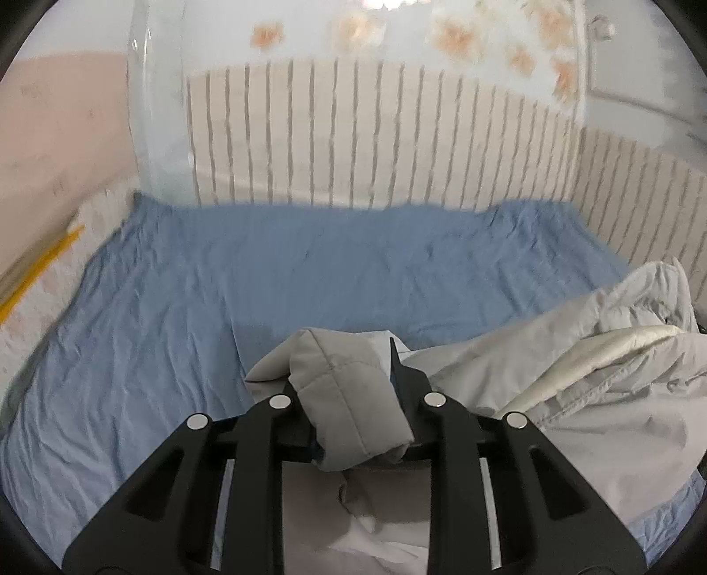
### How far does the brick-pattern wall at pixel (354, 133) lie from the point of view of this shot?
36.7 inches

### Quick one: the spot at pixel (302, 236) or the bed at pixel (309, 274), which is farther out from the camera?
The spot at pixel (302, 236)

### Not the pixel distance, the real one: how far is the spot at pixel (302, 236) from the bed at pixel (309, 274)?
8.4 inches

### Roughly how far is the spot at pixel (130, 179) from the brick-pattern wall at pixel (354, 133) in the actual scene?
36.4 inches

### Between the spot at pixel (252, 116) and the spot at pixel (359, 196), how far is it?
21.7 inches

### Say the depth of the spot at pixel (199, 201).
40.1 inches

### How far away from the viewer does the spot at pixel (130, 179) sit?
29.7 inches

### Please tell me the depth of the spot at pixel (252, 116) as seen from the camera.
33.7 inches

